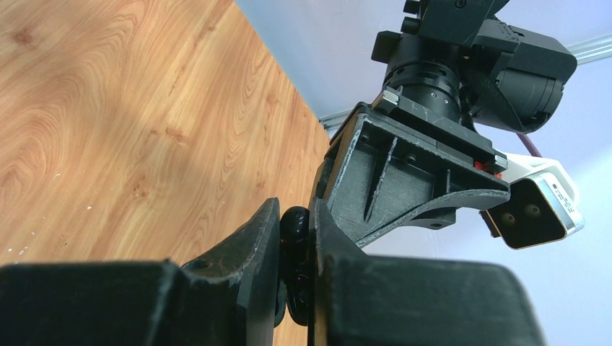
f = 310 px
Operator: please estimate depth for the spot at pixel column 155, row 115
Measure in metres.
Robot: 0.382
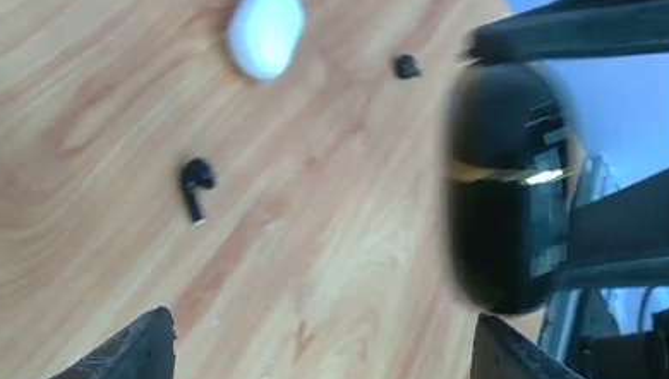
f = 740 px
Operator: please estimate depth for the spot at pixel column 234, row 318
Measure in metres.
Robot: 0.363
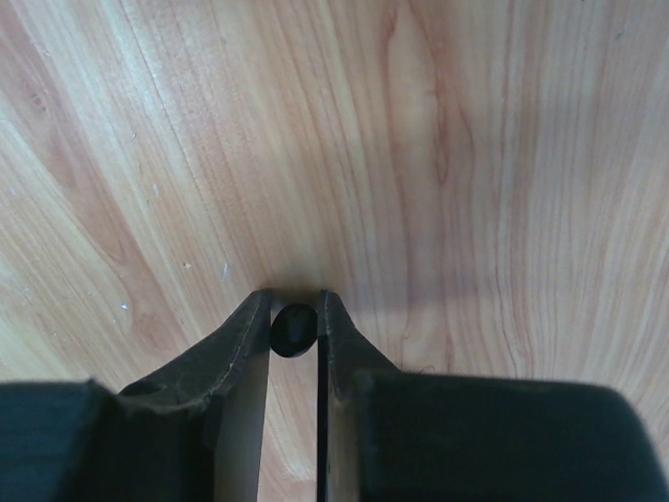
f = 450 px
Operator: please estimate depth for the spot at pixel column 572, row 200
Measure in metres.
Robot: 0.130
